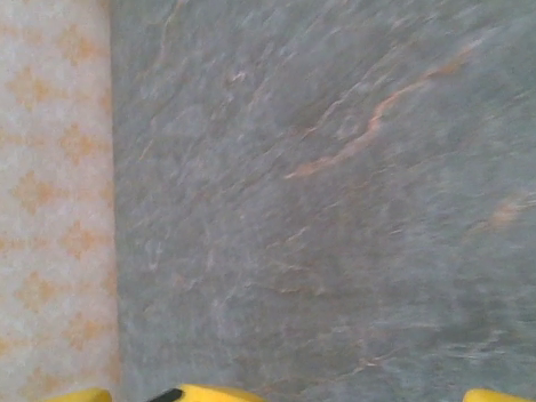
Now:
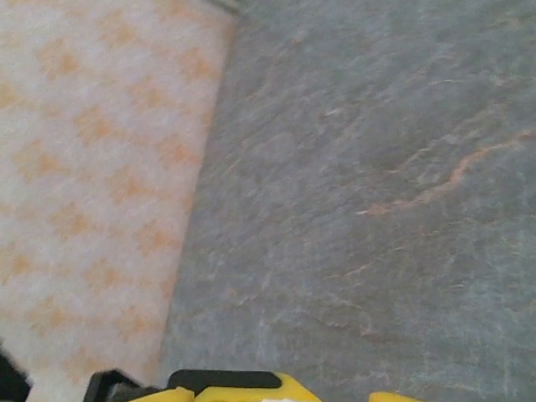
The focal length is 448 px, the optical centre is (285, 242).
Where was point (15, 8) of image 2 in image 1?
out of view
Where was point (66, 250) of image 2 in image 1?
out of view
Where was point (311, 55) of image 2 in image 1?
[201, 17]
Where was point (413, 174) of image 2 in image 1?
[332, 128]
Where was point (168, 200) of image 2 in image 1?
[87, 196]
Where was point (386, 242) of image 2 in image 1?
[320, 201]
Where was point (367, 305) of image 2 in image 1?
[315, 266]
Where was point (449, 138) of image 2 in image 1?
[360, 87]
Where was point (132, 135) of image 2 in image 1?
[27, 136]
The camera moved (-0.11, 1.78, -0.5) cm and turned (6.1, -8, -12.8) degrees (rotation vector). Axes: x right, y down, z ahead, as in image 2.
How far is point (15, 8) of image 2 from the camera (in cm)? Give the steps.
Same point in image 1: out of view, so can't triangulate
Depth ~ 57.0 cm
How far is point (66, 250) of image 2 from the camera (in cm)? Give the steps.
Same point in image 1: out of view, so can't triangulate
Depth ~ 64.9 cm
